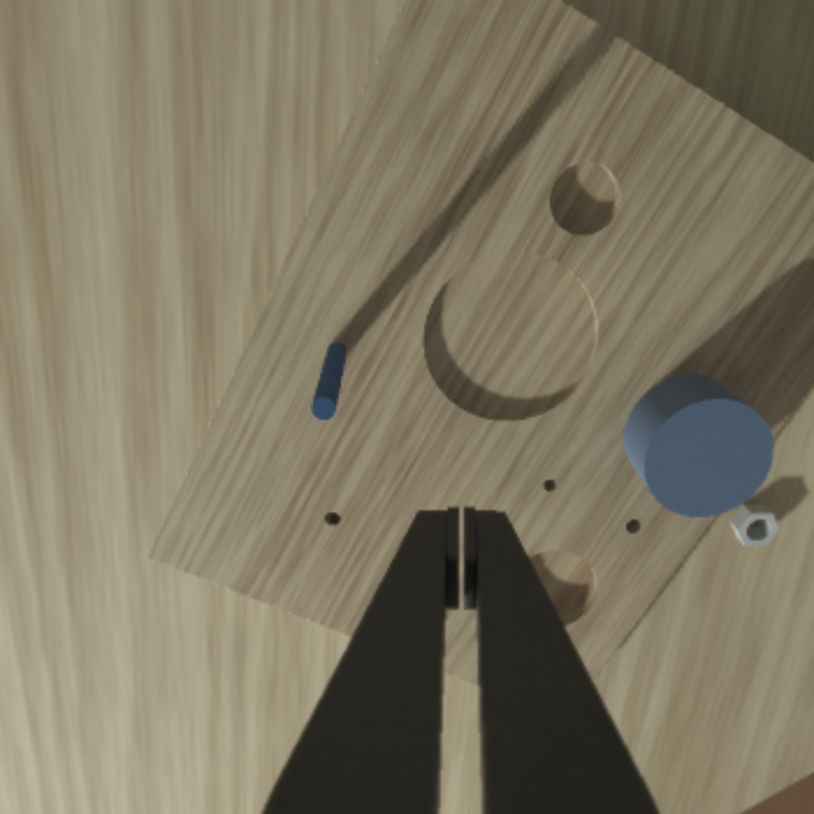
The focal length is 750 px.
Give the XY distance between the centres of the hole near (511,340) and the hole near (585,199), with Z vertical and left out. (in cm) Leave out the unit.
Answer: 4
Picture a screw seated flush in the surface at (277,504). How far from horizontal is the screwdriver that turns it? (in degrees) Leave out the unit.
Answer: 90
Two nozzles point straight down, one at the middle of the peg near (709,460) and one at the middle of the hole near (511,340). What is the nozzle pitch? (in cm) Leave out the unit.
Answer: 6
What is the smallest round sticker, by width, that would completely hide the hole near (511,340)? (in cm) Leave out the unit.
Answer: 5
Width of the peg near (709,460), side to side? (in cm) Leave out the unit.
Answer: 4
